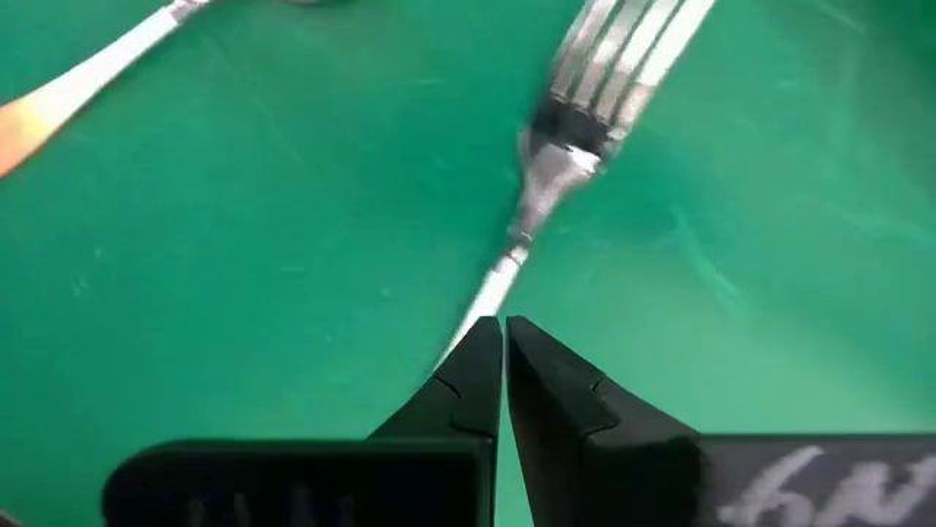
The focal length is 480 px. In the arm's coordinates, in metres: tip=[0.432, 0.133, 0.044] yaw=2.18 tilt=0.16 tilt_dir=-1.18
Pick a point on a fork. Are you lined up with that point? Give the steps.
Fork: at (629, 35)
Going straight down, the gripper lands at: (520, 278)
Gap right in the picture: about 0.027 m
Gap up in the picture: about 0.068 m
Picture right, in the arm's axes = (cos(yaw), sin(yaw)) = (cos(2.18), sin(2.18)) = (-0.572, 0.820)
Picture up, in the arm's axes = (-sin(yaw), cos(yaw)) = (-0.820, -0.572)
Move = gap right * picture right + gap up * picture up = 0.027 * (-0.572, 0.820) + 0.068 * (-0.820, -0.572) = (-0.071, -0.017) m
New position = tip + move = (0.432, 0.133) + (-0.071, -0.017) = (0.361, 0.116) m
Distance to move = sqrt((-0.071)^2 + (-0.017)^2) = 0.073 m
Lined up (within 0.02 m)? 0.073 >= 0.02, so no
